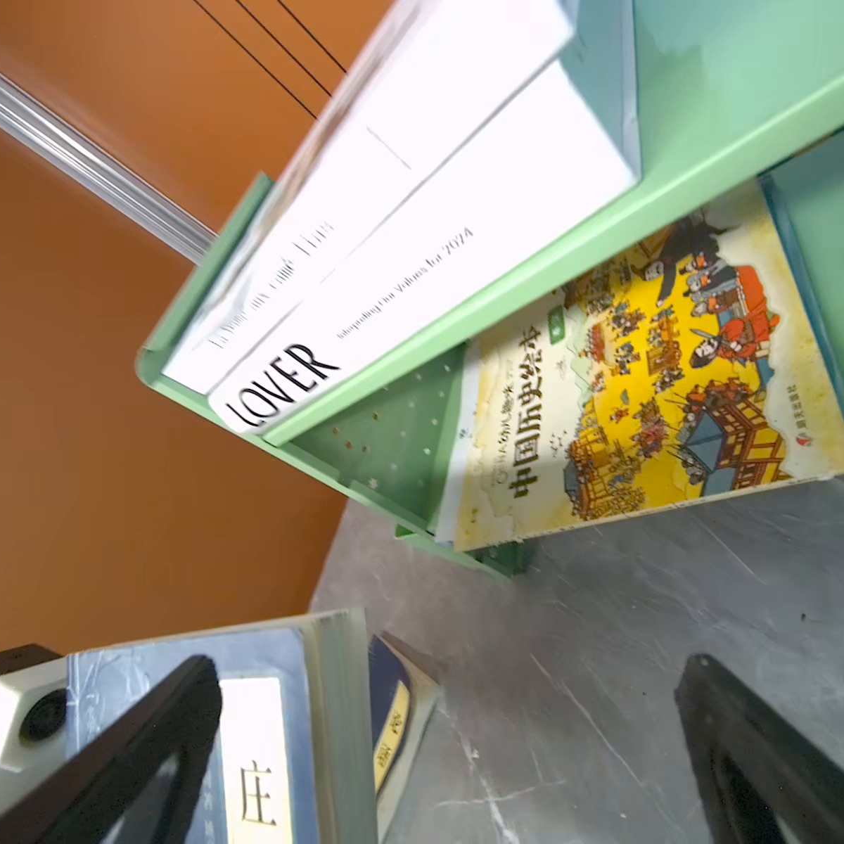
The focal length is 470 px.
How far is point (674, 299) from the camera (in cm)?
29.5
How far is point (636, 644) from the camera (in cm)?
35.3
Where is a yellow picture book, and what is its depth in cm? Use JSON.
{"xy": [652, 394], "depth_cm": 28.0}
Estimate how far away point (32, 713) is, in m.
0.200
